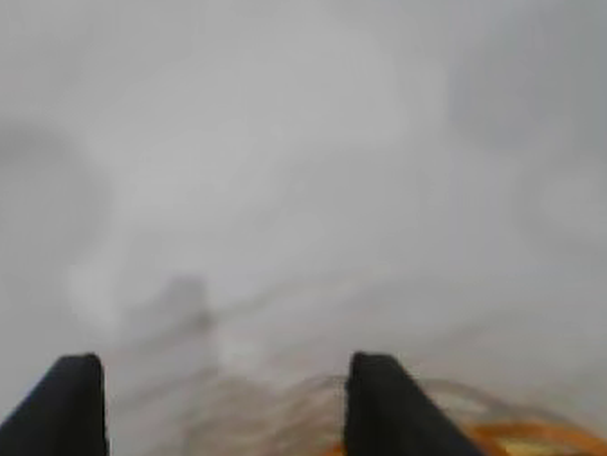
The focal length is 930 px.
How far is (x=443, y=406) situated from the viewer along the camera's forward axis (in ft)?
0.820

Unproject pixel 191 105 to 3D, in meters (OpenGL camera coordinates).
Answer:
(-0.029, 0.032, -0.238)

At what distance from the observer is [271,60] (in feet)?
0.800

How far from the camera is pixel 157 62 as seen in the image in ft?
0.777

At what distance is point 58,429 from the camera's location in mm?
96

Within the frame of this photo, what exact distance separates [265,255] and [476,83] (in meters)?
0.075

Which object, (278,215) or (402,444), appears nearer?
(402,444)

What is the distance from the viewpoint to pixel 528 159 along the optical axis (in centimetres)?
25.9

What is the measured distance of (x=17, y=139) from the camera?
0.746 feet

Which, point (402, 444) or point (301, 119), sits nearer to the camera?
point (402, 444)

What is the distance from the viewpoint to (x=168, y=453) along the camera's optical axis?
0.232m

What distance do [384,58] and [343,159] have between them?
0.030 m

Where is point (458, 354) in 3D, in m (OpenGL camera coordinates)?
(0.041, -0.033, -0.252)

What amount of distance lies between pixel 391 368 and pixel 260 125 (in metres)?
0.134

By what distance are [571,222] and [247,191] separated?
0.089 metres

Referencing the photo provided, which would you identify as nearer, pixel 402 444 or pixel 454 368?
pixel 402 444

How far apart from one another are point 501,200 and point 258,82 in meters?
0.073

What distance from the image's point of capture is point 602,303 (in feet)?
0.852

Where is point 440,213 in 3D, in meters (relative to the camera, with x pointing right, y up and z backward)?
(0.036, 0.004, -0.252)

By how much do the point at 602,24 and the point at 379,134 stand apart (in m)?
0.071

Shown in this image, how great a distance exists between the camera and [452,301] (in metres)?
0.252
